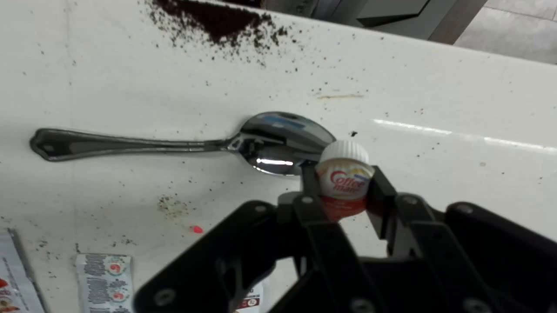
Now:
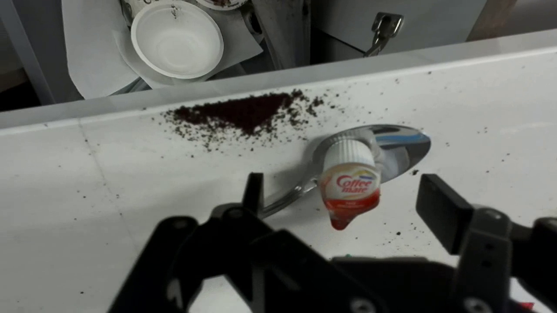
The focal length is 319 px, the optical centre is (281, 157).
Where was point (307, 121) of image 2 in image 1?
[269, 47]
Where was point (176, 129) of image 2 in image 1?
[151, 14]
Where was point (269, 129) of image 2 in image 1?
[233, 43]
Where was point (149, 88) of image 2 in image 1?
hidden
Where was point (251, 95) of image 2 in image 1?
[227, 5]
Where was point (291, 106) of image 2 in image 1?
[259, 27]
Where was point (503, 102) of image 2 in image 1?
[439, 89]
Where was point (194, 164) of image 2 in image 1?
[157, 54]
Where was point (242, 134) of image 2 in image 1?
[208, 39]
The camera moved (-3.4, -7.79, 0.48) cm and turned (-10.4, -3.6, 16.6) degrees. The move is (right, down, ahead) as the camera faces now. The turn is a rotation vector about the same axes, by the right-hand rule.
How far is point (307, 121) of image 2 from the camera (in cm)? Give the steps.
Match in image 1: (269, 47)
Lens distortion: small
Corrected for the turn = (269, 47) rotated by (10.4, 3.6, -16.6) degrees = (246, -16)
Parallax in y = -16 - 121 = -137 px
Pixels from centre = -16 - 157 = -173 px
Depth = (focal length * move down - pixels from centre * move ahead) / parallax = (319 * (-7.79) - (-173) * 0.48) / (-137) = (-2485.01 - (-83.04)) / (-137) = -2401.97 / (-137) = 17.5 cm
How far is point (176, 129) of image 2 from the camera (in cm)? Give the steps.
Match in image 1: (151, 14)
Lens distortion: small
Corrected for the turn = (151, 14) rotated by (10.4, 3.6, -16.6) degrees = (117, -11)
Parallax in y = -11 - 129 = -140 px
Pixels from centre = -11 - 157 = -168 px
Depth = (focal length * move down - pixels from centre * move ahead) / parallax = (319 * (-7.79) - (-168) * 0.48) / (-140) = (-2485.01 - (-80.64)) / (-140) = -2404.37 / (-140) = 17.2 cm
